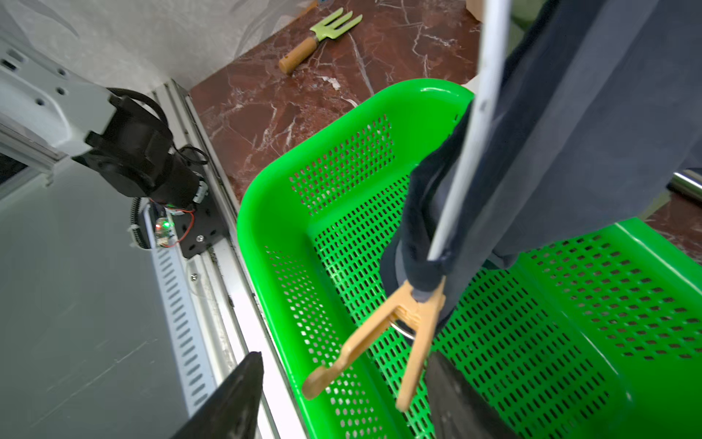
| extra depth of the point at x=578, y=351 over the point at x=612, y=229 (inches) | 1.9 |
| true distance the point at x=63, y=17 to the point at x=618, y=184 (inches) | 29.3 |
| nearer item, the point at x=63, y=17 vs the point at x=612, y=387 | point at x=612, y=387 |
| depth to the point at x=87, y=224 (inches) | 16.7 |
